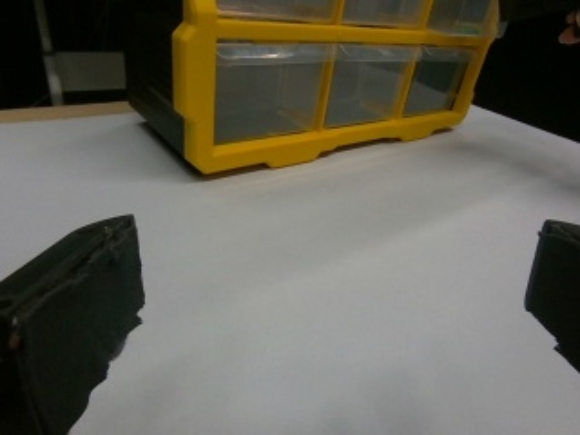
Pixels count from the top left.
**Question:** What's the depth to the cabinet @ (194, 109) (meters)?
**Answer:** 0.282

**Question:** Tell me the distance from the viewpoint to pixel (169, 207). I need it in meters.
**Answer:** 0.281

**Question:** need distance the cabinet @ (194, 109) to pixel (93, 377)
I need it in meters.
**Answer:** 0.235

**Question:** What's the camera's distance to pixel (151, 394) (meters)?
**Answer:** 0.163

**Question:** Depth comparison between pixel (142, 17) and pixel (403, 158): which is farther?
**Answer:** pixel (403, 158)

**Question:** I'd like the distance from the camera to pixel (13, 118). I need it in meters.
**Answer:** 0.386

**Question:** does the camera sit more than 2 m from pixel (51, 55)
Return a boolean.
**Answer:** False

